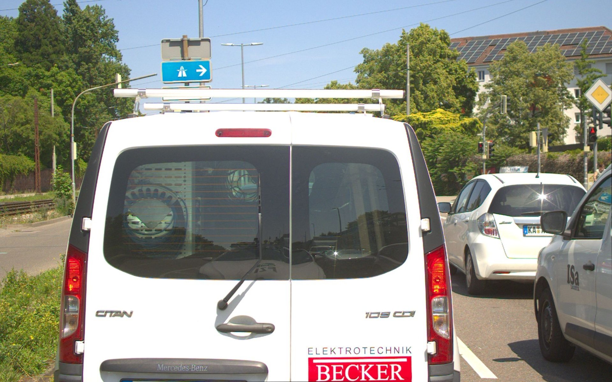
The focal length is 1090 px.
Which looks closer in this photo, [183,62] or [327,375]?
[327,375]

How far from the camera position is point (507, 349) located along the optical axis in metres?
9.55

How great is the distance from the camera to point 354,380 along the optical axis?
4.39 meters

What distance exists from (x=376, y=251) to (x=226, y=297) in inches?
25.7

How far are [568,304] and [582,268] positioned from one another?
0.45 metres

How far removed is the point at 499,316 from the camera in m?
11.6

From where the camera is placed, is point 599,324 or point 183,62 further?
point 183,62

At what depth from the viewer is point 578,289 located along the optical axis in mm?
8024

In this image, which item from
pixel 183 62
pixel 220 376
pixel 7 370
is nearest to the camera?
pixel 220 376

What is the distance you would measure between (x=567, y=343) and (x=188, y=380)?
4.77 meters

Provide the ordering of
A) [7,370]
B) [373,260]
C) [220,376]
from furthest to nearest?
[7,370] > [373,260] > [220,376]

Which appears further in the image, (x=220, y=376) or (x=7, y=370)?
(x=7, y=370)

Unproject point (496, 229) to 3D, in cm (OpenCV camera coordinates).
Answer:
(227, 49, 1292)

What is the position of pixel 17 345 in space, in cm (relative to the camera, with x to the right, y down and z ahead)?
(-209, 115, 795)

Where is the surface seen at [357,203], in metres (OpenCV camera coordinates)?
(0.24, 0.07, 4.86)

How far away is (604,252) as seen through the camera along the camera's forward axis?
745 cm

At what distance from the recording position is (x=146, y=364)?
439 centimetres

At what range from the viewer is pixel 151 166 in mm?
4519

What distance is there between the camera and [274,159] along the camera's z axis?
4487 mm

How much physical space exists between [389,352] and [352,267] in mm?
371

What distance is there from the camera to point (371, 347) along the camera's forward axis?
4383mm

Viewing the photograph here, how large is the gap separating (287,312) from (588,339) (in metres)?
4.00

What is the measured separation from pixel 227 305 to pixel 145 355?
39 cm
